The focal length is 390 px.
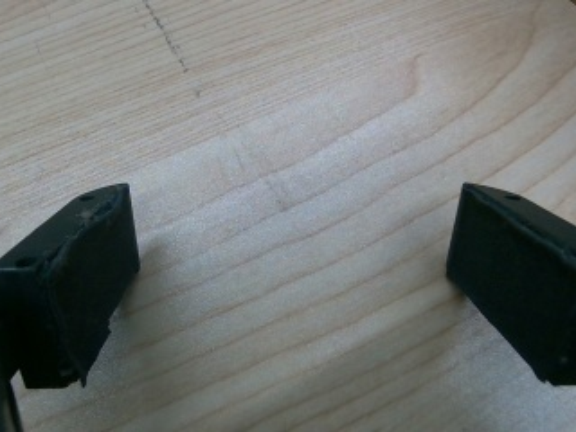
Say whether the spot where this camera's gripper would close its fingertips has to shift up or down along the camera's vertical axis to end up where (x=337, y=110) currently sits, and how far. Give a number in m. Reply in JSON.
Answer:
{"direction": "up", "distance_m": 0.035}

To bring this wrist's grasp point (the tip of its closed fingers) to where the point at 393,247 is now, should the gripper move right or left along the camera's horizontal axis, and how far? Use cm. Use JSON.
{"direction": "right", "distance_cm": 2.4}

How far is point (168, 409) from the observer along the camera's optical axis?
3.36 inches

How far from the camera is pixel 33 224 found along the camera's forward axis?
101mm

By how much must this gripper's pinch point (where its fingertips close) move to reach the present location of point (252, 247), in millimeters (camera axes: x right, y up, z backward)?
(-13, -6, 10)

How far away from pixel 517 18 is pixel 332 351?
13.5cm

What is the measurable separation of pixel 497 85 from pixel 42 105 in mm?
145

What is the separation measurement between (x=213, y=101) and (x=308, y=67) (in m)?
0.03

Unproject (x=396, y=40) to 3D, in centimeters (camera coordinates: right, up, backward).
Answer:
(3.7, 6.0, -13.6)

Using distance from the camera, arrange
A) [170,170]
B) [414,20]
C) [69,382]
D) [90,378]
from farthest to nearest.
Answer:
[414,20], [170,170], [90,378], [69,382]

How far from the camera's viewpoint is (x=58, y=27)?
13.0 cm

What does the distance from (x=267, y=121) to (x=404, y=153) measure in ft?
0.14

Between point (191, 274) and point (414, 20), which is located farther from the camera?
point (414, 20)

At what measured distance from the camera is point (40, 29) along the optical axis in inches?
5.09

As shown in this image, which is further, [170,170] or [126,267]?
[170,170]

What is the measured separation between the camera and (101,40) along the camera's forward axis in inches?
5.08

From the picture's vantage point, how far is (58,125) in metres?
0.11

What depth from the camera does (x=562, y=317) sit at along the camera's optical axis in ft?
0.21

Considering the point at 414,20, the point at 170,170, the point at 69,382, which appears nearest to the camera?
the point at 69,382

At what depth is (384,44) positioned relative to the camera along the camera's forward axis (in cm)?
13.5

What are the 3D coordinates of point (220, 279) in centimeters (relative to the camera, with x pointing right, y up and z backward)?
(-1.7, -1.6, -9.8)

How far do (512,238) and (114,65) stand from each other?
123 millimetres

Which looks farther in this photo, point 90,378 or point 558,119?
point 558,119

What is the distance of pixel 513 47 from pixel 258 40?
8.8 cm

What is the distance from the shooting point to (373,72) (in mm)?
129

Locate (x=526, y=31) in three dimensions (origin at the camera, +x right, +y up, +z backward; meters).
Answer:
(0.083, 0.065, -0.141)

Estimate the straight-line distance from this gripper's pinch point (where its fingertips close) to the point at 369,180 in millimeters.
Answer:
23
